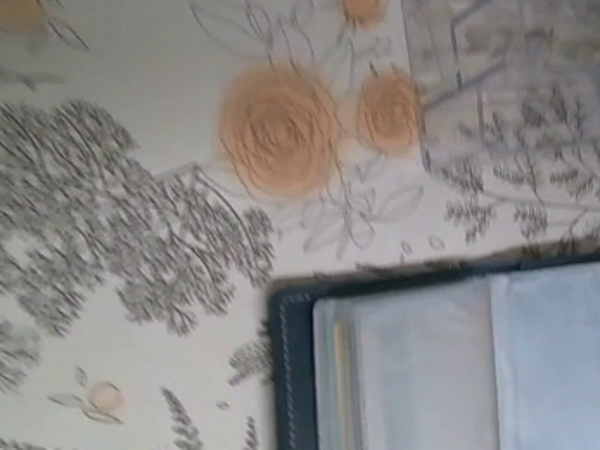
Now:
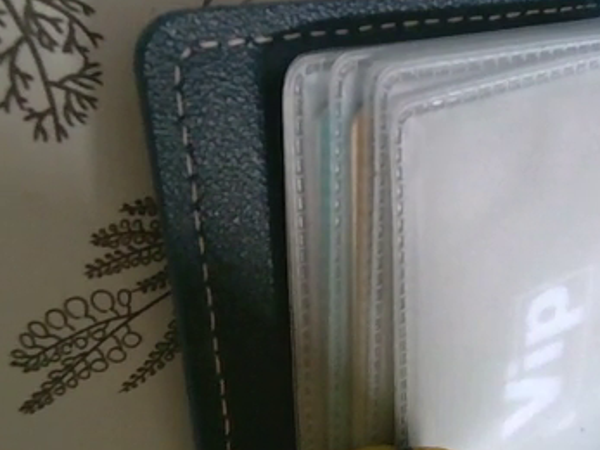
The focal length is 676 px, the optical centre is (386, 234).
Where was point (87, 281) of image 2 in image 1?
[257, 339]
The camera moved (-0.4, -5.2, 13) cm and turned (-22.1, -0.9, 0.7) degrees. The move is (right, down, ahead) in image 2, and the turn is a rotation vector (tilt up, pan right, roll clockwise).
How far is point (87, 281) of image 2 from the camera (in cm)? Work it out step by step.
Same point in image 1: (257, 339)
Lens distortion: small
Corrected for the turn = (257, 339) rotated by (22.1, 0.9, -0.7) degrees = (266, 76)
Parallax in y = 76 − 281 = -205 px
Pixels from centre = 76 − 234 = -158 px
Depth = (focal length × move down − pixels from centre × move ahead) ÷ parallax = (676 × (-5.2) − (-158) × 13) ÷ (-205) = (-3515.2 − (-2054)) ÷ (-205) = -1461.2 ÷ (-205) = 7.1 cm
